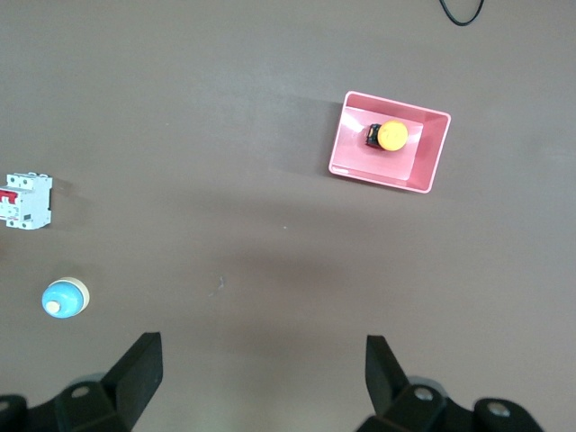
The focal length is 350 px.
Input: Going by the picture, should the yellow button at column 392, row 134 be shifted right or left to make it less off-centre?
Options: right | left
Output: left
Input: Suppose the picture is rotated 270 degrees clockwise. Is the pink box at column 407, row 168 then in the top or bottom half?
Options: bottom | top
Output: top
